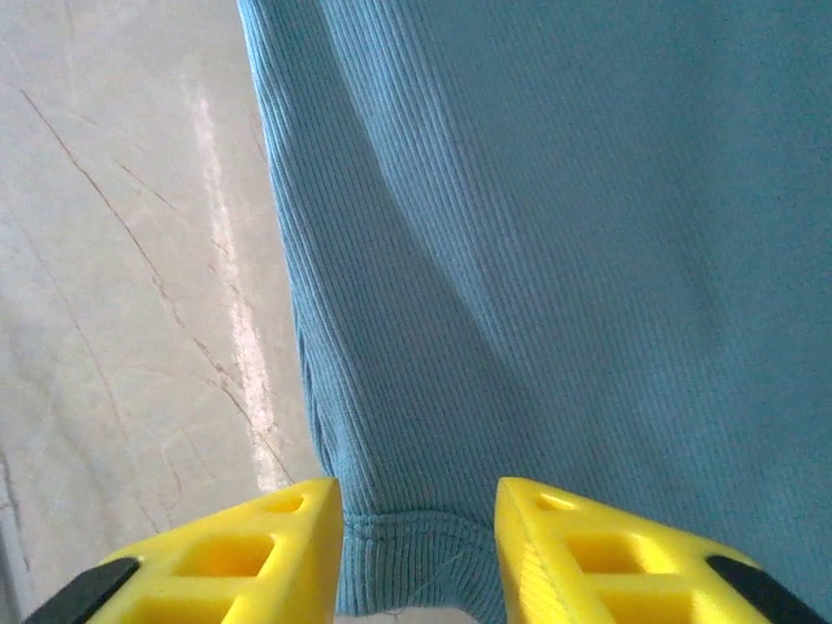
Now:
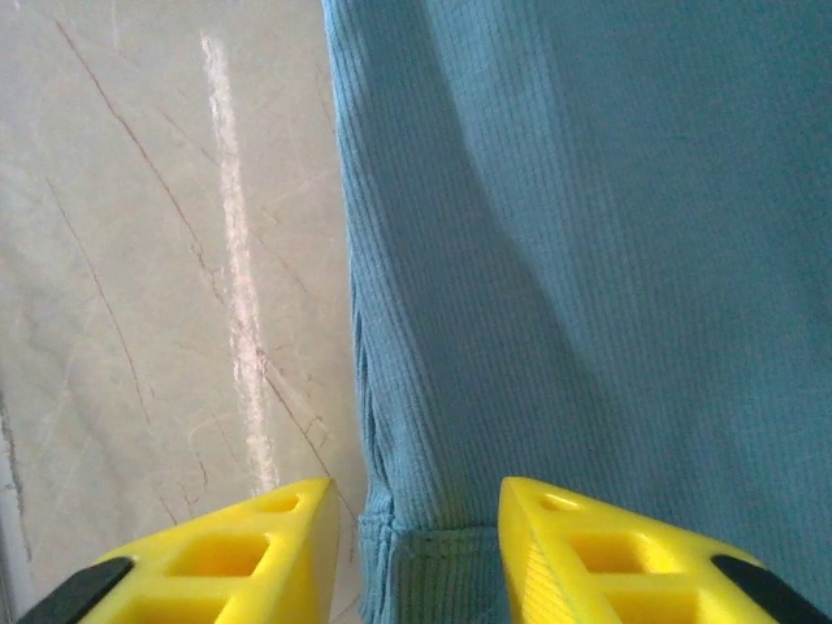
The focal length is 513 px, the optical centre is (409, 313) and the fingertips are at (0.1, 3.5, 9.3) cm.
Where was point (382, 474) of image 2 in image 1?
[329, 470]
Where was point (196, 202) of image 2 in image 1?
[155, 240]
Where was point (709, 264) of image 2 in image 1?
[602, 264]
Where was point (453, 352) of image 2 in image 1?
[383, 358]
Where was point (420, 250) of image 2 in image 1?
[348, 269]
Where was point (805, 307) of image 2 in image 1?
[693, 296]
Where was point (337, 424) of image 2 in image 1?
[291, 429]
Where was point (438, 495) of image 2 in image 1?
[374, 484]
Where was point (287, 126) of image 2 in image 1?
[229, 169]
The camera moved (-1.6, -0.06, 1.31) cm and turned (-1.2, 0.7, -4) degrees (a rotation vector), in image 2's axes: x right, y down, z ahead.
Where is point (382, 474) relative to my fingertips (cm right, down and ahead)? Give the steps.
In image 1: (329, 470)
Lens distortion: small
Without the rotation = (329, 470) rotated by (1.2, -0.7, 4) degrees = (313, 453)
Disparity in x = 313 − 382 = -69 px
Pixels from centre = 313 − 409 = -96 px
Depth = (focal length × move right − pixels from centre × move ahead) ÷ disparity = (513 × (-1.6) − (-96) × 1.31) ÷ (-69) = (-820.8 − (-125.76)) ÷ (-69) = -695.04 ÷ (-69) = 10.1 cm
Right of the camera = (x − centre x) × depth ÷ focal length = (382 − 409) × 10.1 ÷ 513 = -0.5 cm
Down from the camera = (y − centre y) × depth ÷ focal length = (474 − 313) × 10.1 ÷ 513 = 3.2 cm
From the fingertips = (right, down, depth) − fingertips = (-0.5, 3.2, 10.1) − (0.1, 3.5, 9.3) = (-0.6, -0.3, 0.8) cm
Between the fingers? maybe
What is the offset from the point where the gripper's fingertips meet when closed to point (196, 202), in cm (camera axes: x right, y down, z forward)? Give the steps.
In image 1: (155, 240)
Lens distortion: small
Without the rotation = (155, 240) rotated by (1.2, -0.7, 4) degrees = (152, 211)
Disparity in x = 152 − 196 = -44 px
Pixels from centre = 152 − 409 = -257 px
Depth = (focal length × move right − pixels from centre × move ahead) ÷ disparity = (513 × (-1.6) − (-257) × 1.31) ÷ (-44) = (-820.8 − (-336.67)) ÷ (-44) = -484.13 ÷ (-44) = 11.0 cm
Right of the camera = (x − centre x) × depth ÷ focal length = (196 − 409) × 11.0 ÷ 513 = -4.6 cm
Down from the camera = (y − centre y) × depth ÷ focal length = (202 − 313) × 11.0 ÷ 513 = -2.4 cm
From the fingertips = (right, down, depth) − fingertips = (-4.6, -2.4, 11.0) − (0.1, 3.5, 9.3) = (-4.7, -5.9, 1.7) cm
Between the fingers? no
